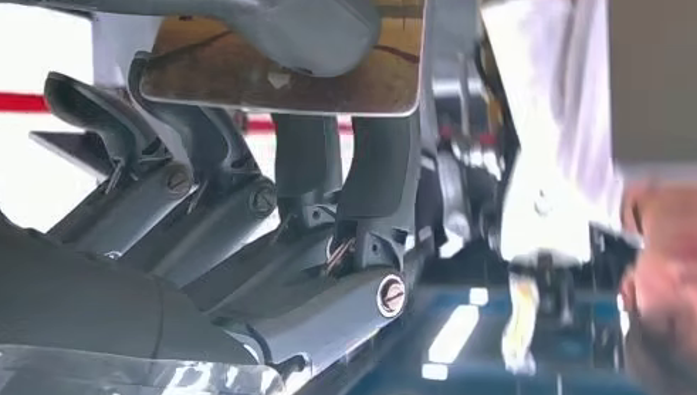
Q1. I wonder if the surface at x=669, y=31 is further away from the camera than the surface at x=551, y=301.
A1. no

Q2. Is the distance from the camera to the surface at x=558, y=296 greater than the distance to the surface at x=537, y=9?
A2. yes

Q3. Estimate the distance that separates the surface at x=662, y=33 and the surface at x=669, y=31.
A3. A straight line from the surface at x=662, y=33 to the surface at x=669, y=31 would be 0.1 inches long.

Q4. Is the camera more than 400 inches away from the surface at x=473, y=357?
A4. no

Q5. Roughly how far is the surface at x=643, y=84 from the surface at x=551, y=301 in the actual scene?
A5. The Euclidean distance from the surface at x=643, y=84 to the surface at x=551, y=301 measures 73.4 inches.

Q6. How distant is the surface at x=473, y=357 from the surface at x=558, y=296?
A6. A string stretched from the surface at x=558, y=296 to the surface at x=473, y=357 would measure 95.9 inches.

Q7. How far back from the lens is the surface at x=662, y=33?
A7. The z-distance from the camera to the surface at x=662, y=33 is 9.6 inches.

